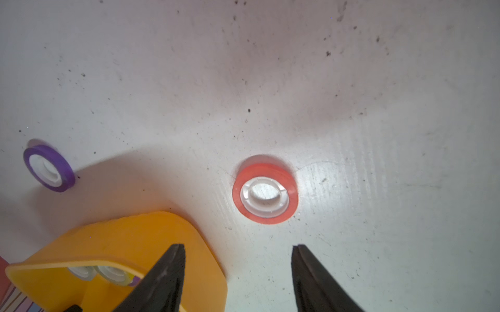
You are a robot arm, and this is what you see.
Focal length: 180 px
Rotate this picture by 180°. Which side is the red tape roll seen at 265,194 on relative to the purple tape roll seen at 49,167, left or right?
Left.
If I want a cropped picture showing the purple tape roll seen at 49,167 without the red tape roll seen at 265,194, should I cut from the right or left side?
Right.
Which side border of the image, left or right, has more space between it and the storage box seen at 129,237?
Right.
